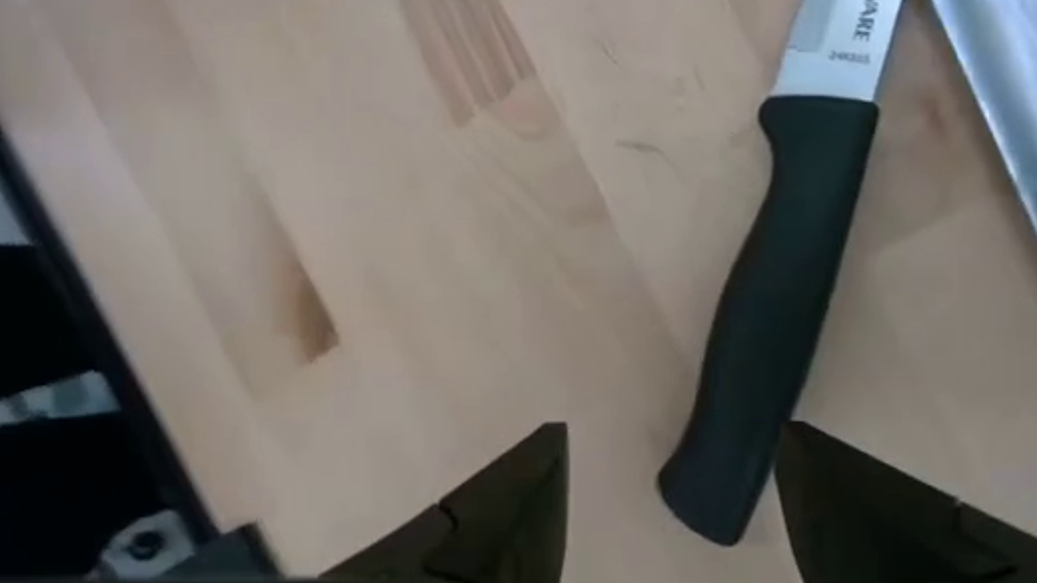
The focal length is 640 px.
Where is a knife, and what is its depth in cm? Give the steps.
Position in the image: (820, 112)
Edges: (745, 240), (837, 265)
Size in pixels = √((837 - 745)² + (265 - 240)²) = 95 px
True size ≈ 2.0 cm
Distance from the camera = focal length × true size / size in pixels = 640 × 2.0 / 95 = 13.5 cm
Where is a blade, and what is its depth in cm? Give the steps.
Position in the image: (842, 30)
Edges: (794, 22), (888, 48)
Size in pixels = √((888 - 794)² + (48 - 22)²) = 98 px
True size ≈ 2.0 cm
Distance from the camera = focal length × true size / size in pixels = 640 × 2.0 / 98 = 13.1 cm
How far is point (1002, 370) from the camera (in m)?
0.139
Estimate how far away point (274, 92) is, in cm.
18.4
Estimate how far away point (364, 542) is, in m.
0.209
